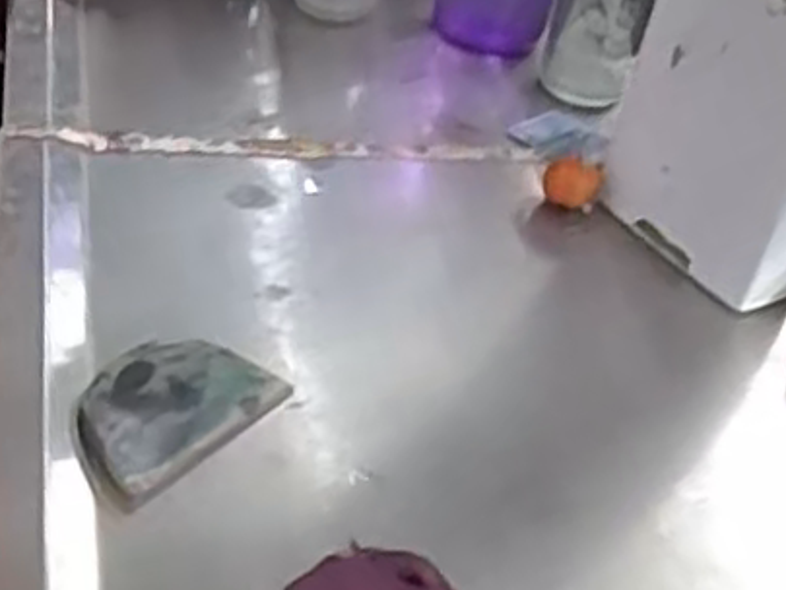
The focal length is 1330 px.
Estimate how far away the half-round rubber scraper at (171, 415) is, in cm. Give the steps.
Edges: (104, 498), (278, 374)
True size ≈ 8.5 cm
Size in the image = √((278 - 104)² + (498 - 374)²) = 214 px
Distance from the camera = focal length · true size / size in the image = 1330 · 8.5 / 214 = 52.8 cm
